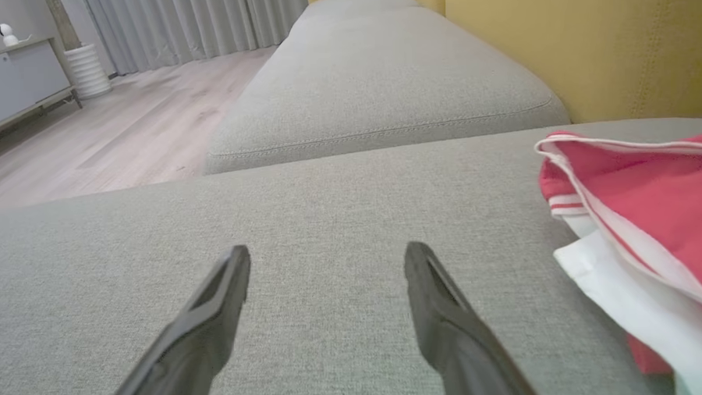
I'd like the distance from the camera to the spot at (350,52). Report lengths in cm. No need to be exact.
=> The depth is 84 cm.
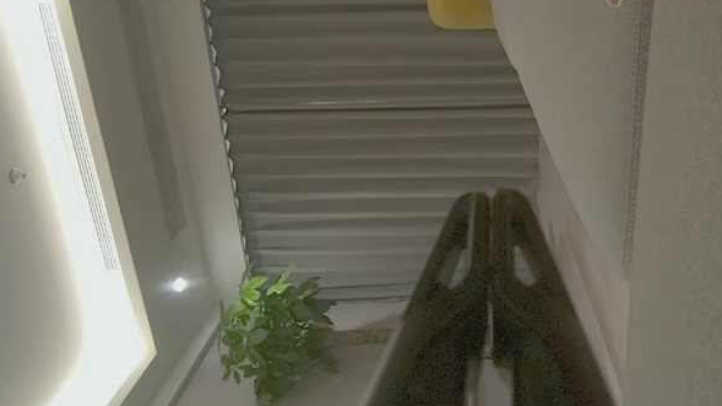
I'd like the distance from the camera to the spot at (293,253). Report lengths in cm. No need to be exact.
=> The depth is 439 cm.
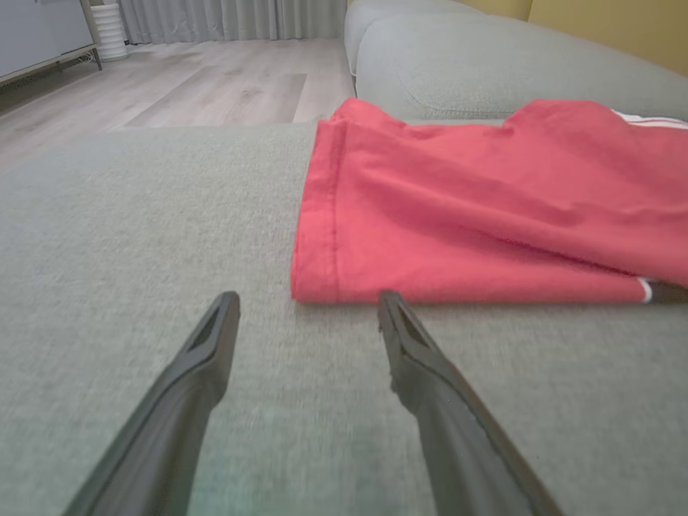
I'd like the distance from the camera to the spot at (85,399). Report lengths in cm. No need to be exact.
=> The depth is 12 cm.
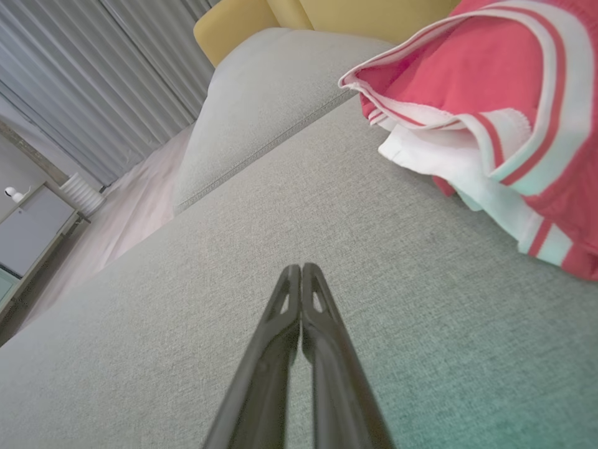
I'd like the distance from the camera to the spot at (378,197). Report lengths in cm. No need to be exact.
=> The depth is 20 cm.
